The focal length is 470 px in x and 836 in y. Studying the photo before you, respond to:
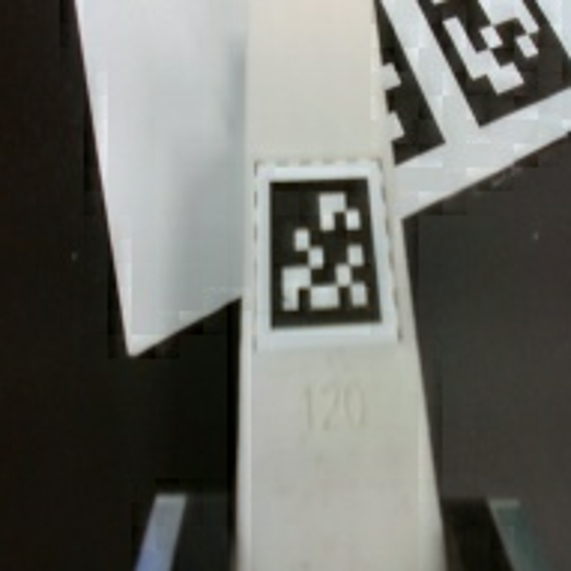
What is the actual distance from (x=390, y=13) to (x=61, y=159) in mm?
110

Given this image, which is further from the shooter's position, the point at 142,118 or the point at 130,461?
the point at 142,118

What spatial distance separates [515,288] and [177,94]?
102mm

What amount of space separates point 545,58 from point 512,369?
0.271 ft

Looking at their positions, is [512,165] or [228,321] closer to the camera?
[228,321]

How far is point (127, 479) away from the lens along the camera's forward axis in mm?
102

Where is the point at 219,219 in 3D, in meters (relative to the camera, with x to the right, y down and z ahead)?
(-0.018, -0.010, 0.128)

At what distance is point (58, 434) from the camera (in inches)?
4.08

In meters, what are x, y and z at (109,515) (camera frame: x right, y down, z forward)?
(-0.036, 0.027, 0.099)

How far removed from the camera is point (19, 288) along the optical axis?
4.53 inches

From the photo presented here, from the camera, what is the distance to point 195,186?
131 mm

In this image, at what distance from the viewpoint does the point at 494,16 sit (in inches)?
6.82

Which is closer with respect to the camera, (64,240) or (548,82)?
(64,240)

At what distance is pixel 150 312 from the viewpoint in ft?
0.381

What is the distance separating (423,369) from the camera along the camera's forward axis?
0.118 m

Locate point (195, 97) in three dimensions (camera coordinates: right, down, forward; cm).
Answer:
(-2.7, -3.2, 14.3)

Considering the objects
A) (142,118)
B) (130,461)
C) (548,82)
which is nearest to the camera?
(130,461)

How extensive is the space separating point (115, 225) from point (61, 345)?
0.073 feet

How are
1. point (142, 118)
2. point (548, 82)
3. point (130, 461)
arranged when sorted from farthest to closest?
point (548, 82), point (142, 118), point (130, 461)

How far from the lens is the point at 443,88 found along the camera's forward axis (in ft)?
0.513

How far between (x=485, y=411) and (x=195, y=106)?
0.094m

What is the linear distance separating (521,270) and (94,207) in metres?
0.117

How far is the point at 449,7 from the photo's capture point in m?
0.172
